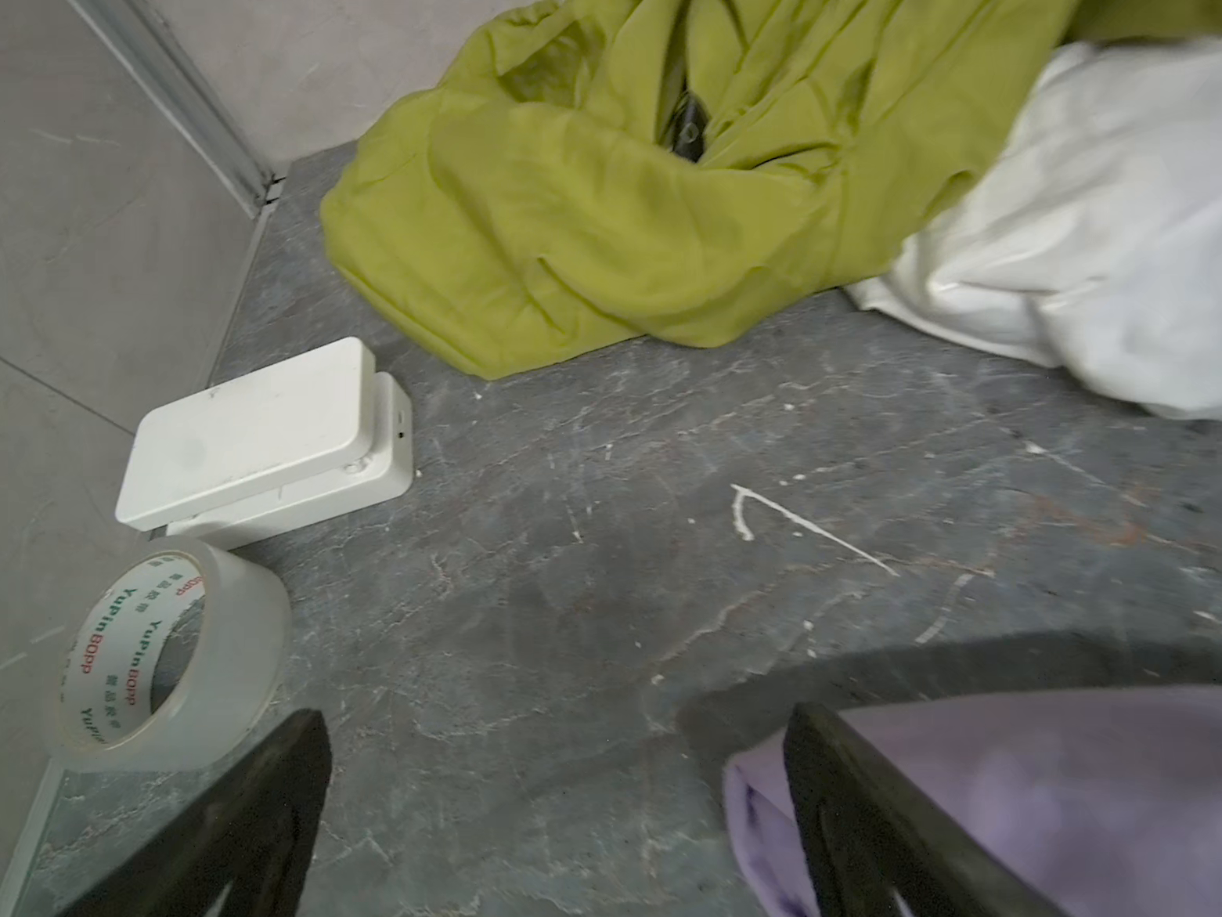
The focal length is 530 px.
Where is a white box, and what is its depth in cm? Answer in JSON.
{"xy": [279, 425], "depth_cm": 26.6}
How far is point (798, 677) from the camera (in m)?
0.200
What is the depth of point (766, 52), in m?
0.244
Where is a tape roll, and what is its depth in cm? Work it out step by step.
Pixel: (107, 732)
Edges: (79, 631), (263, 709)
Span in pixels = √((263 − 79)² + (709 − 631)²) = 200 px
Physical span ≈ 9.7 cm
Distance from the camera = focal length × physical span / span in pixels = 530 × 9.7 / 200 = 25.7 cm
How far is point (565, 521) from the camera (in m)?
0.257
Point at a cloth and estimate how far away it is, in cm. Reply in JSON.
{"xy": [1135, 797], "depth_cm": 11.7}
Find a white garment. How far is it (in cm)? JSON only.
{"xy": [1119, 259], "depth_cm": 19.1}
